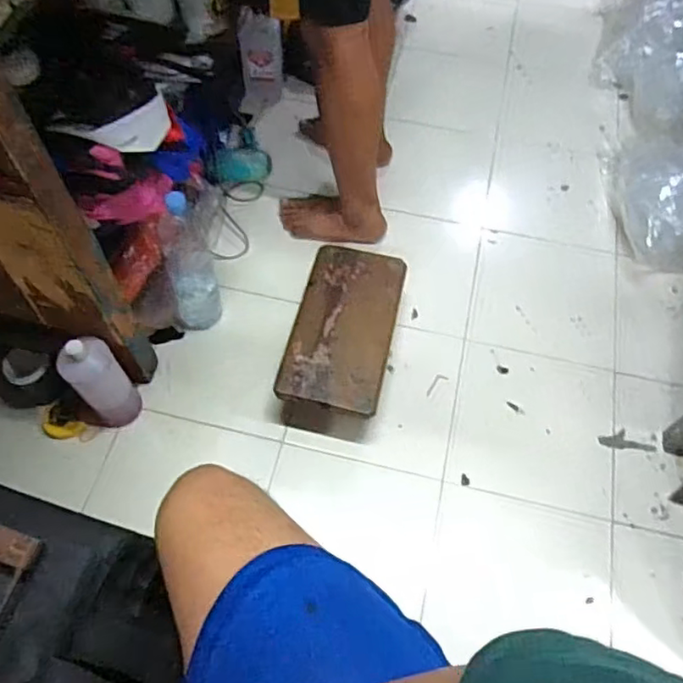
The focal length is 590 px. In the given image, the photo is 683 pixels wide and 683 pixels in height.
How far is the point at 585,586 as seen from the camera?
100.4 centimetres

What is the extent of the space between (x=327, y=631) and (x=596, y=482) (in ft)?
2.582

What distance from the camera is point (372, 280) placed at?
1.151m

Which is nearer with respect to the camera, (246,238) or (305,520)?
(305,520)

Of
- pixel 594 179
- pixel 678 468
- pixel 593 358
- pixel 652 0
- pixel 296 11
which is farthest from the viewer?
pixel 652 0

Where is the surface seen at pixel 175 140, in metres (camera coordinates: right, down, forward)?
(-0.262, -0.318, 0.938)

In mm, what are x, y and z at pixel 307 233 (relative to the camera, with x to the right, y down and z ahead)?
(-77, -241, 1328)

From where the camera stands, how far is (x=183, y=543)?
1.702 feet

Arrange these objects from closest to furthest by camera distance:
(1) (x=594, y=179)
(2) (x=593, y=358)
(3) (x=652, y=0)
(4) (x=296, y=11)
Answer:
1. (4) (x=296, y=11)
2. (2) (x=593, y=358)
3. (1) (x=594, y=179)
4. (3) (x=652, y=0)

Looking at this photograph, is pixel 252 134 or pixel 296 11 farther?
pixel 252 134

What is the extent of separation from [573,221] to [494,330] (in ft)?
1.445

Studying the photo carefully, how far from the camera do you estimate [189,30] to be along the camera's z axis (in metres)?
1.449

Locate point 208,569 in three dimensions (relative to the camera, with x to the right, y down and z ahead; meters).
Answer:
(-0.111, 0.189, 0.494)

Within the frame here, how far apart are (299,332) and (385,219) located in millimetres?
412

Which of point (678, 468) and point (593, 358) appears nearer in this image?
point (678, 468)

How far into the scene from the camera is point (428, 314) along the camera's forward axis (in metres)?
1.263

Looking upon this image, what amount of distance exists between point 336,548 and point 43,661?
0.587 m

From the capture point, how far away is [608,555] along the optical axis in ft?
3.388

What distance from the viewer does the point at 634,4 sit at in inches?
71.09

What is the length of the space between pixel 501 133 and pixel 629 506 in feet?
3.362

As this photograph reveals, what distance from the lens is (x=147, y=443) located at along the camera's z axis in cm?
109.7

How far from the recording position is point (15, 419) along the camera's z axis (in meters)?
1.122

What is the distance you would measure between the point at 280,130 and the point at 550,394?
91.7 centimetres
